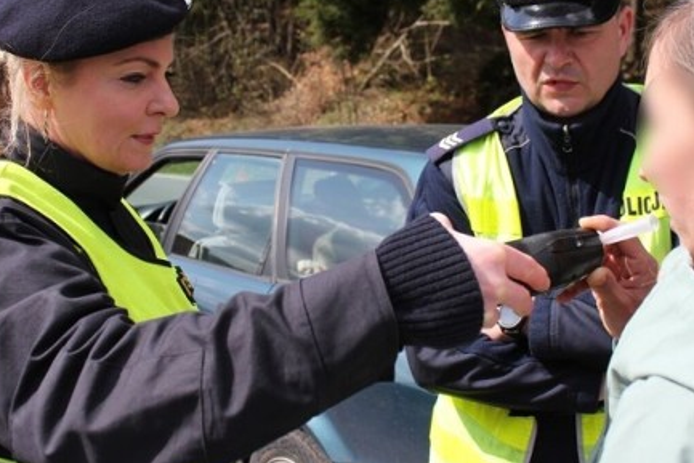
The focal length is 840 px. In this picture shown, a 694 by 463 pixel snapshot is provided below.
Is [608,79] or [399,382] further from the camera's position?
[399,382]

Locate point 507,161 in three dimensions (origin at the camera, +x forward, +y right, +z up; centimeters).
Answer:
(201, 38, 17)

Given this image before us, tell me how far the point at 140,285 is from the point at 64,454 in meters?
0.45

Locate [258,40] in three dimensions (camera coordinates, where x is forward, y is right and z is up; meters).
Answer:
(19.39, -2.04, 4.42)

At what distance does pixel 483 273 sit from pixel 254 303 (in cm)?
30

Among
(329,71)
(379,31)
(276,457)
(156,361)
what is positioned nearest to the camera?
(156,361)

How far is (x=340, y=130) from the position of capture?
3.68m

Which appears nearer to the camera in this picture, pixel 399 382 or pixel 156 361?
pixel 156 361

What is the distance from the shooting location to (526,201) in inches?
78.0

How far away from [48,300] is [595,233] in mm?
963

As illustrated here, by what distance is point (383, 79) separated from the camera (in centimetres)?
1566

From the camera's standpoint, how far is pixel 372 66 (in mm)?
15560

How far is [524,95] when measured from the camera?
2042mm

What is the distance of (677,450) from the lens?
0.81 m

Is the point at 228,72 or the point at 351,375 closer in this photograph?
the point at 351,375

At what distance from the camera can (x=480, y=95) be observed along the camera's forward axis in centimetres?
1430

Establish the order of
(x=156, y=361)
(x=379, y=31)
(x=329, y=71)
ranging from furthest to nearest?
(x=329, y=71)
(x=379, y=31)
(x=156, y=361)

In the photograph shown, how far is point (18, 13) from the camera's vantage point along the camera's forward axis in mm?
1293

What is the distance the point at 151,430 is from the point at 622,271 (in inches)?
42.3

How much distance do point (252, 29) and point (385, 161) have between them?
677 inches

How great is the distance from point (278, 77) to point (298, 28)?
50.6 inches

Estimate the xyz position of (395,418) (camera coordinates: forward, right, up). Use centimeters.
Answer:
(279, 16, -62)

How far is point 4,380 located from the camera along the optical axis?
105 cm
